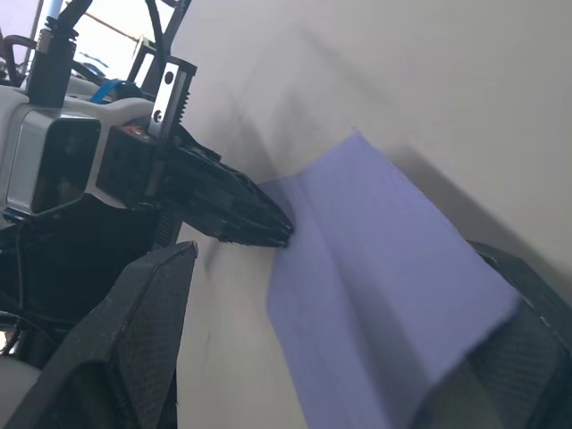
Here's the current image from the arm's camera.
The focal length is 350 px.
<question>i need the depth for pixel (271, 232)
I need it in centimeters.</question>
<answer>16.7</answer>
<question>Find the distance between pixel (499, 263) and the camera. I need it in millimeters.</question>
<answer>74</answer>
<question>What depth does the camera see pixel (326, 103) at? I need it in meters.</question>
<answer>0.187</answer>
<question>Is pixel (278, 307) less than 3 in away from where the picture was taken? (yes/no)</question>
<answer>No.</answer>
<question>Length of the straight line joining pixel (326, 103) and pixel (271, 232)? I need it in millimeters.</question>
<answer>77</answer>
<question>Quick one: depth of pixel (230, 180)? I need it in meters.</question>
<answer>0.172</answer>
